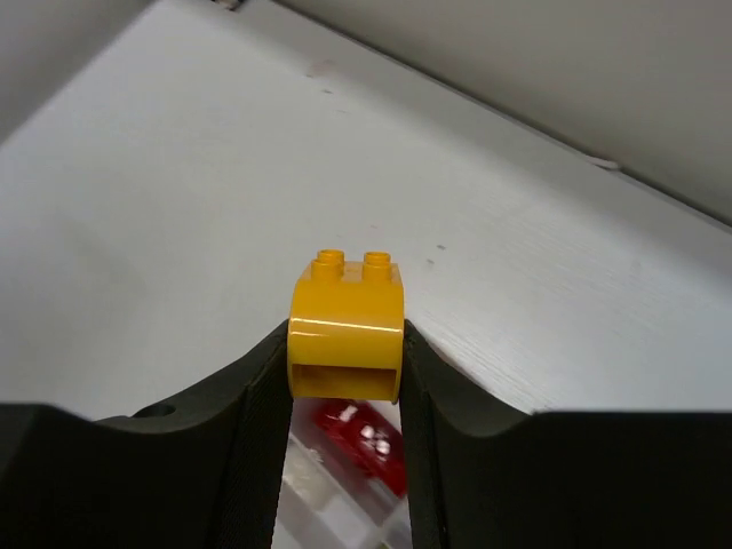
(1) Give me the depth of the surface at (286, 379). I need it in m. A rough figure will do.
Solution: 0.12 m.
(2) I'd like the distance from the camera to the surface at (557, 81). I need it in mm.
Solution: 388 mm.
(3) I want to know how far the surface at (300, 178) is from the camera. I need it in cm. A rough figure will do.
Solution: 45 cm.
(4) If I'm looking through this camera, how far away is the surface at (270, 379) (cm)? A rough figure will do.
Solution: 10 cm.
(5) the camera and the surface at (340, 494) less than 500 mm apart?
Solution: Yes.
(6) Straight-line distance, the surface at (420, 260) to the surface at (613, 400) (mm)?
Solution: 192 mm.
